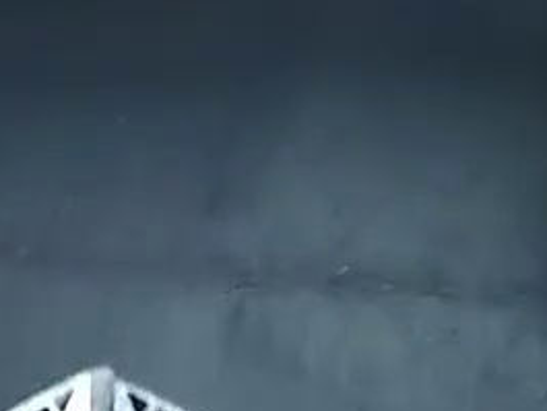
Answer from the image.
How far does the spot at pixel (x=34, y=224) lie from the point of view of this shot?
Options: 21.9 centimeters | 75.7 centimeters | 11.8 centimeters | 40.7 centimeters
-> 40.7 centimeters
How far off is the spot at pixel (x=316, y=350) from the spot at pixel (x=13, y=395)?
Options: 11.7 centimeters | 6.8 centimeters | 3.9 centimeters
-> 11.7 centimeters
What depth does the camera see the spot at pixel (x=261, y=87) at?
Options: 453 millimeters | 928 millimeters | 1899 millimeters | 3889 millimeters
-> 453 millimeters
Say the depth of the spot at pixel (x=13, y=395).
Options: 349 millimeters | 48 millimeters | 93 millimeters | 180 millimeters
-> 349 millimeters
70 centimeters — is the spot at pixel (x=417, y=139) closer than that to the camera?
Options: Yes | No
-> Yes
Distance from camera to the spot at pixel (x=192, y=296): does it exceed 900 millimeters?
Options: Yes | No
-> No
